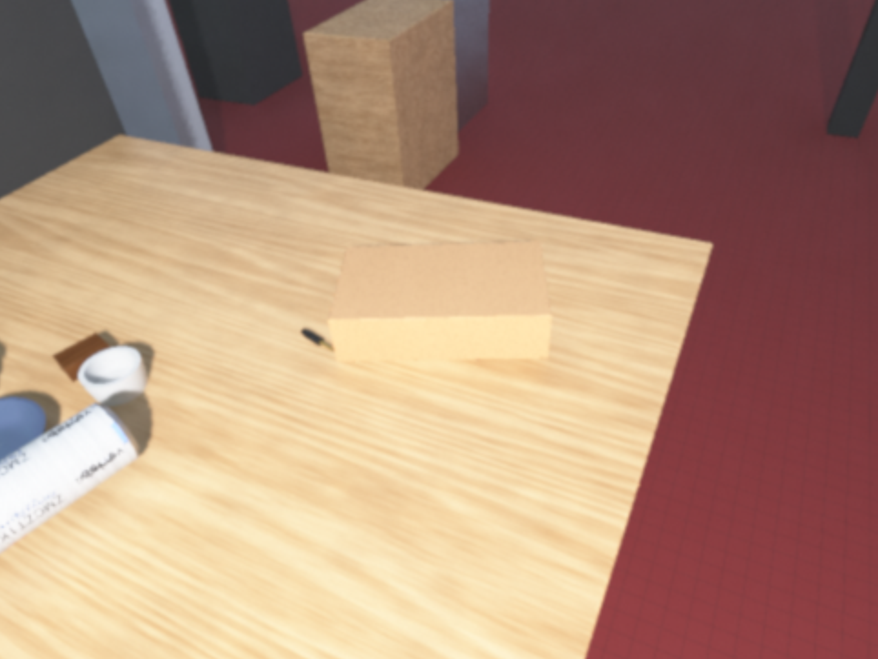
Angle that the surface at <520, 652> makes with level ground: 0 degrees
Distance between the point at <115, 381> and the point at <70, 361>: 7.1 cm
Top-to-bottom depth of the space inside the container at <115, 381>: 1.9 cm
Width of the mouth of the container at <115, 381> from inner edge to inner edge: 4.3 cm
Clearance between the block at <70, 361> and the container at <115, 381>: 1.6 cm
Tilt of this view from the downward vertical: 50 degrees
